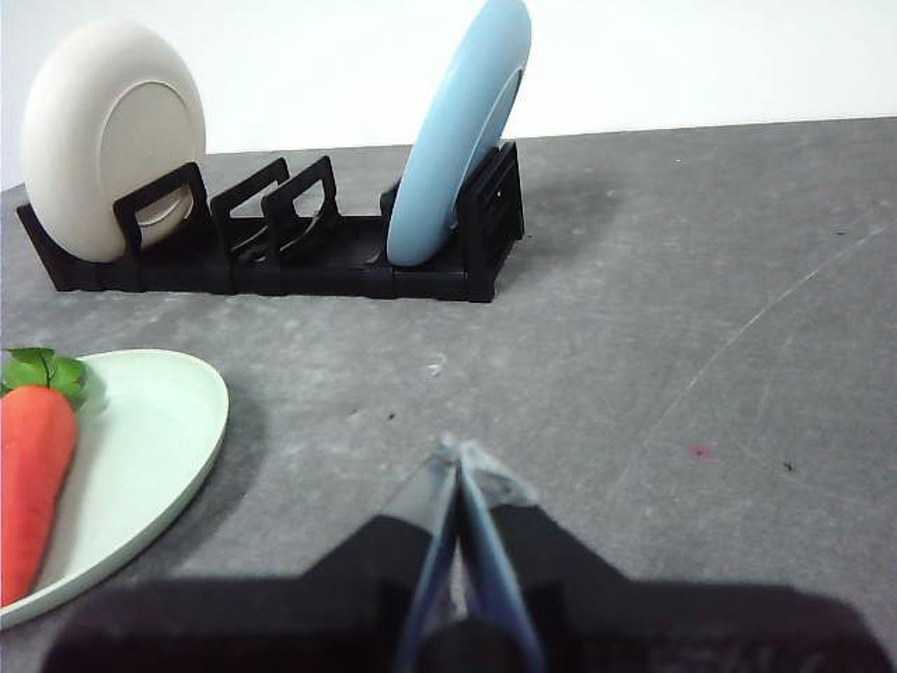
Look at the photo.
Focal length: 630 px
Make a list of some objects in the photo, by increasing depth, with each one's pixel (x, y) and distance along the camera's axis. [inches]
orange toy carrot: [41, 390]; 13.8 in
light blue plate: [467, 117]; 14.0 in
light green plate: [153, 422]; 14.5 in
black dish rack: [274, 232]; 18.5 in

